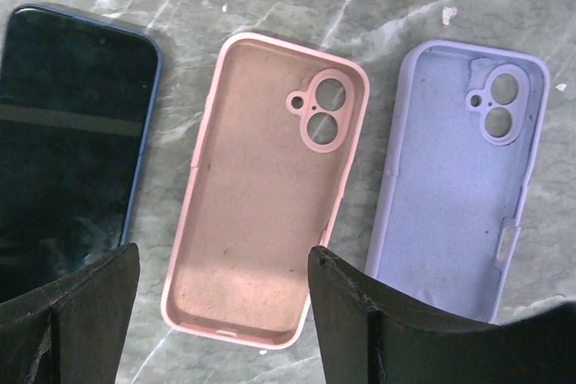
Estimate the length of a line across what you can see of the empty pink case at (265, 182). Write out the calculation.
Physical span ≈ 15.6 cm
Endpoints: (224, 340), (301, 47)
Span in the image = sqrt((301 - 224)^2 + (340 - 47)^2) = 303 px
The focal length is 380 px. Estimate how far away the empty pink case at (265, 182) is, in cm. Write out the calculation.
Depth = focal length * physical span / span in the image = 380 * 15.6 / 303 = 19.6 cm
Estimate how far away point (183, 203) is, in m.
0.19
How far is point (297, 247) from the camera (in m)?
0.20
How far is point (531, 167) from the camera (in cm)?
19.6
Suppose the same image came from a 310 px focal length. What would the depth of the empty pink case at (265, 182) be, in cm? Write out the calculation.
Depth = focal length * physical span / span in the image = 310 * 15.6 / 303 = 16.0 cm
